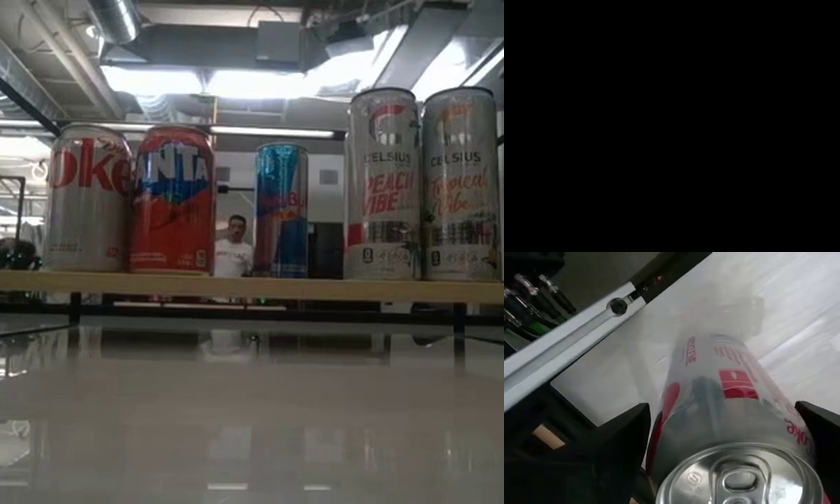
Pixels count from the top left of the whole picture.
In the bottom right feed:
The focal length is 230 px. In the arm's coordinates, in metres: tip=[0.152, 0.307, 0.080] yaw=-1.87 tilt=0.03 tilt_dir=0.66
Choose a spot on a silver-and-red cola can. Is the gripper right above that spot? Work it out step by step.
Silver-and-red cola can: pixel (736, 392)
Where the gripper would land: (721, 417)
Offset right in the image: about 0.004 m
Offset up in the image: about 0.021 m
Image right, in the arm's axes = (cos(yaw), sin(yaw)) = (cos(-1.87), sin(-1.87)) = (-0.295, -0.956)
Image up, in the arm's axes = (-sin(yaw), cos(yaw)) = (0.956, -0.295)
Move = offset right * image right + offset up * image up = 0.004 * (-0.295, -0.956) + 0.021 * (0.956, -0.295) = (0.019, -0.010) m
Target = tip + move = (0.152, 0.307) + (0.019, -0.010) = (0.171, 0.297) m
Length of the move = sqrt(0.019^2 + (-0.010)^2) = 0.021 m
Lined up (within 0.02 m)? 0.021 >= 0.02, so no
